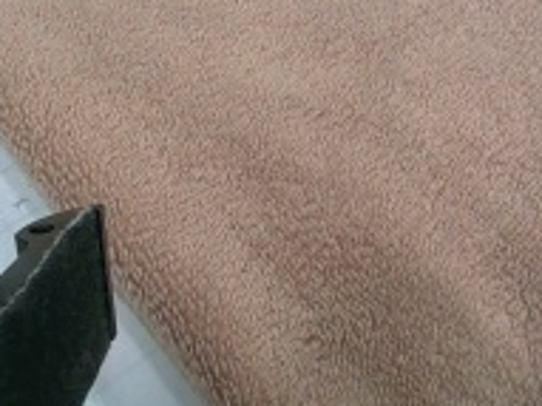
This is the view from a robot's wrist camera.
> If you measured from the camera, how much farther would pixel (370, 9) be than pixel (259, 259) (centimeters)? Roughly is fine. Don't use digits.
Five centimetres
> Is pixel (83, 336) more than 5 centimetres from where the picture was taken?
Yes
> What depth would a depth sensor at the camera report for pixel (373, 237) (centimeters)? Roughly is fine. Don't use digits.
Thirteen centimetres
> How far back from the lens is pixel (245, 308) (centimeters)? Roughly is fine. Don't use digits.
Twelve centimetres
